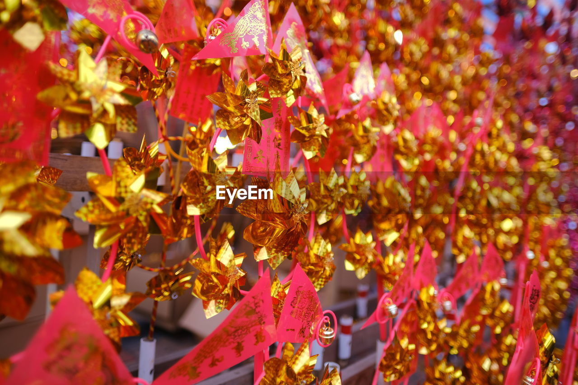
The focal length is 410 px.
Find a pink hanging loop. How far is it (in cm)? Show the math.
Location: (134, 17)
Edge pixels: (121, 42), (144, 15)
Size in pixels = √((144 − 121)² + (42 − 15)²) = 35 px
Physical size ≈ 3.2 cm
Distance from the camera = focal length × physical size / size in pixels = 410 × 3.2 / 35 = 37.5 cm
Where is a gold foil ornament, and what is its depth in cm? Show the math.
Location: (218, 278)
Edge pixels: (212, 316), (225, 240)
Size in pixels = √((225 − 212)² + (316 − 240)²) = 77 px
Physical size ≈ 8.5 cm
Distance from the camera = focal length × physical size / size in pixels = 410 × 8.5 / 77 = 45.3 cm
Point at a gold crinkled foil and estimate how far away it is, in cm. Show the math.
Location: (107, 303)
Edge pixels: (76, 277), (139, 332)
Size in pixels = √((139 − 76)² + (332 − 277)²) = 84 px
Physical size ≈ 6.9 cm
Distance from the camera = focal length × physical size / size in pixels = 410 × 6.9 / 84 = 33.7 cm
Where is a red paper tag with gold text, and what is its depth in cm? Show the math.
Location: (70, 350)
Edge pixels: (24, 351), (115, 350)
Size in pixels = √((115 − 24)² + (351 − 350)²) = 91 px
Physical size ≈ 6.6 cm
Distance from the camera = focal length × physical size / size in pixels = 410 × 6.6 / 91 = 29.7 cm
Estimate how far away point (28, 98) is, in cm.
31.8
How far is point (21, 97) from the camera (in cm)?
31.4
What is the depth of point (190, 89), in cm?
50.5
